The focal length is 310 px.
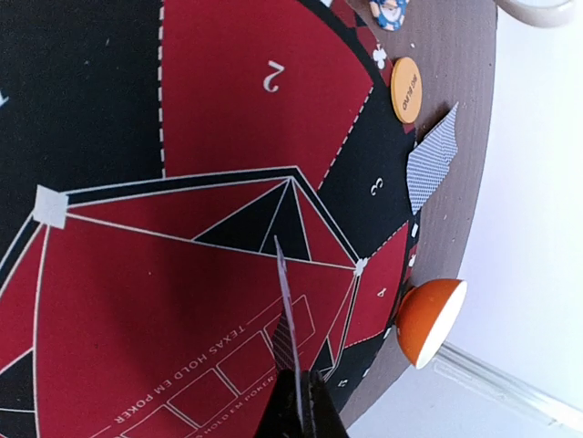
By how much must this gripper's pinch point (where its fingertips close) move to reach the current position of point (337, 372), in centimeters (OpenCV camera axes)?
(4.0, 10.0, 18.6)

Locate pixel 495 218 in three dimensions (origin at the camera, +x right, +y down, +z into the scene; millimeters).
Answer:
(338, 4, 451)

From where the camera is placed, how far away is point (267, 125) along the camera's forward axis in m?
0.136

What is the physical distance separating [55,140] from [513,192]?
0.547 metres

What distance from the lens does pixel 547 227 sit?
385 millimetres

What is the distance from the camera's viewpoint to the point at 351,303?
0.800ft

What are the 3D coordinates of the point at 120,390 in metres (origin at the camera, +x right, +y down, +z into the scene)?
(-0.087, 0.086, 0.120)

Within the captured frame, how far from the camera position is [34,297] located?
0.276 feet

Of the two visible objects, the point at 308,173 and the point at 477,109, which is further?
the point at 477,109

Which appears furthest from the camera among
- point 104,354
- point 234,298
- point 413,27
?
point 413,27

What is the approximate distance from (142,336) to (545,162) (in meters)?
0.531

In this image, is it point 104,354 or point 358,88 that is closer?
point 104,354

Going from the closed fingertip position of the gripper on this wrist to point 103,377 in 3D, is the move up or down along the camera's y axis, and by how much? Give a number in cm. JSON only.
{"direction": "down", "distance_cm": 2.1}

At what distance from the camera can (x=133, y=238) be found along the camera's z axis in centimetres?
10.9

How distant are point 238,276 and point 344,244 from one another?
0.277 feet

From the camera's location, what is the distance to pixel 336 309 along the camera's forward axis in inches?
9.11

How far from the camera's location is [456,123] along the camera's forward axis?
299 millimetres

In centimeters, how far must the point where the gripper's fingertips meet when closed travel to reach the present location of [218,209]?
7.9

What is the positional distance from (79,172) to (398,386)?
654mm

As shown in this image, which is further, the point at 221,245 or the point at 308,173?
the point at 308,173

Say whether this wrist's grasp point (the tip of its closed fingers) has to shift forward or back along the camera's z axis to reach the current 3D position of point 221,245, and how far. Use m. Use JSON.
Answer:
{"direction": "forward", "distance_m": 0.048}

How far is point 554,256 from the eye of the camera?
15.16 inches

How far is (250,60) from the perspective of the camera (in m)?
0.118

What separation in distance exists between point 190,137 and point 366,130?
11.4 centimetres

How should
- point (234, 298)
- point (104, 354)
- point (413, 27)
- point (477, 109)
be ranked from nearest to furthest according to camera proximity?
point (104, 354)
point (234, 298)
point (413, 27)
point (477, 109)

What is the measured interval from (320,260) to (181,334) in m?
0.096

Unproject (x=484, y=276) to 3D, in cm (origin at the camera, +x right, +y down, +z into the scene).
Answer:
(34.9, 11.1, 49.4)
